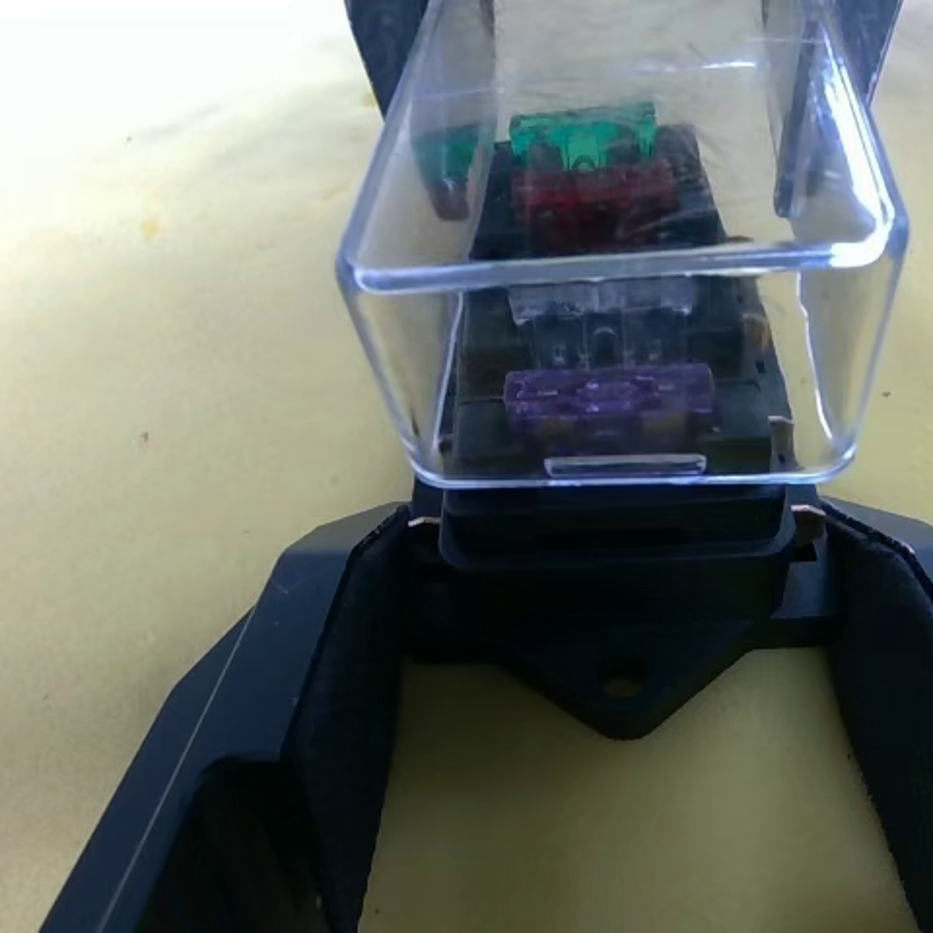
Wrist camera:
Compute the depth of the green fuse at (x=595, y=137) in camera coordinates. -> 8.7 cm.
Can u tell how long the purple fuse at (x=628, y=409) is -> 1.9 cm.
what is distance of the purple fuse at (x=628, y=409) to the camera -> 7.2 cm.
